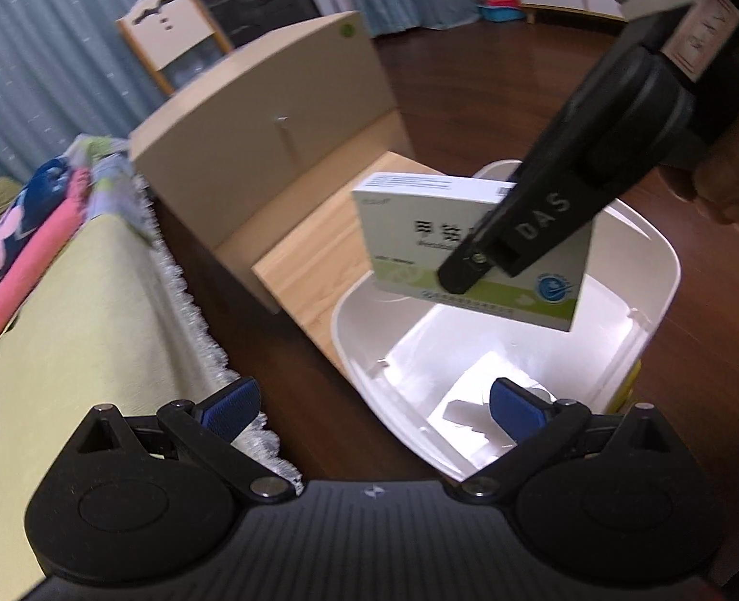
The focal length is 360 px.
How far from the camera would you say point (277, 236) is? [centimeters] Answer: 58.1 centimetres
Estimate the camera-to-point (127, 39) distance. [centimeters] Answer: 103.2 centimetres
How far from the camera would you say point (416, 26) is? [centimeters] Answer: 184.2 centimetres
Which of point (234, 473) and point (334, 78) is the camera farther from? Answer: point (334, 78)
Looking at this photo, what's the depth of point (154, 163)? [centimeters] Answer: 39.4 centimetres
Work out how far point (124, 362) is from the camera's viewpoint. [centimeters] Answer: 32.0 centimetres
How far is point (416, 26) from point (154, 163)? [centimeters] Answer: 222.1 centimetres
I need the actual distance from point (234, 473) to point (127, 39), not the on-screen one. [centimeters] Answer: 187.9 centimetres
